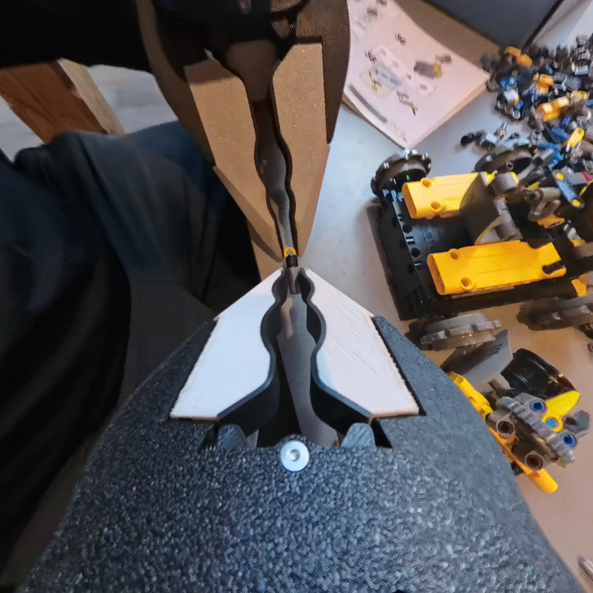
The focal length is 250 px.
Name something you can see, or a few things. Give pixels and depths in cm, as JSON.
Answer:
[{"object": "yellow connector", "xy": [289, 249], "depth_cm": 15.8}, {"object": "smaller sub-assembly", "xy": [529, 417], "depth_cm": 10.4}, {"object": "instruction booklet", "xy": [410, 73], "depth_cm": 23.4}]

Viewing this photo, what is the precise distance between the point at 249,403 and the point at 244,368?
0.46 inches

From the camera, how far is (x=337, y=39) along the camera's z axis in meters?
0.114

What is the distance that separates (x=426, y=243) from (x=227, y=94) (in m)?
0.130

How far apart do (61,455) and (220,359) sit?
21.4cm

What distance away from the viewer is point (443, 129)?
22.0cm

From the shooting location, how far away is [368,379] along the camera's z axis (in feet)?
0.238

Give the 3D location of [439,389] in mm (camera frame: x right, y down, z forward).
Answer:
(40, 26, 70)

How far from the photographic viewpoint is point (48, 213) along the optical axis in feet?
0.679

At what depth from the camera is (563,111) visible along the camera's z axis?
0.748 ft

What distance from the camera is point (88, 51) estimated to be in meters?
0.228

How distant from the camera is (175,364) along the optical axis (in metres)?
0.077

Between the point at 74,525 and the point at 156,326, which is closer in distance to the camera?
the point at 74,525

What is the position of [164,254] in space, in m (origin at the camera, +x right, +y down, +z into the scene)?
(-0.157, -0.050, 0.296)

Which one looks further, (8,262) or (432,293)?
(8,262)

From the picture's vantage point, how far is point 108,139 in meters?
0.324

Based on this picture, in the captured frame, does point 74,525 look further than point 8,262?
No

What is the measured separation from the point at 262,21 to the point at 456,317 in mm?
167
